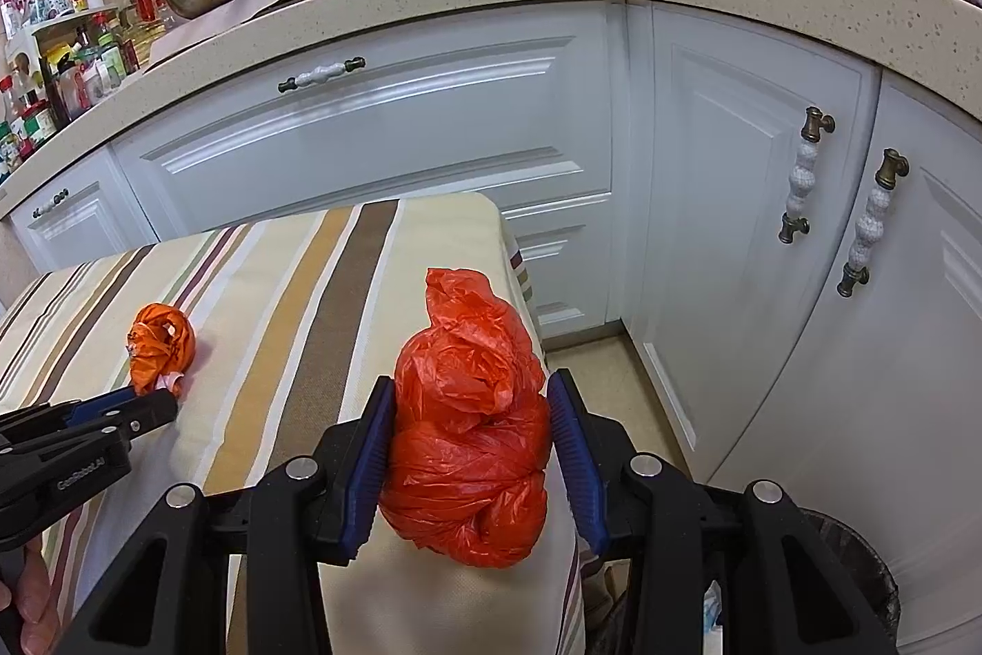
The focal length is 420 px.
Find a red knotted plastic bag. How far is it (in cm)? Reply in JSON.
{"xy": [469, 431], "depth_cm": 10.0}
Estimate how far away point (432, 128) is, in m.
0.552
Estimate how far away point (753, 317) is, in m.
0.383
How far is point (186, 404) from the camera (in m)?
0.187
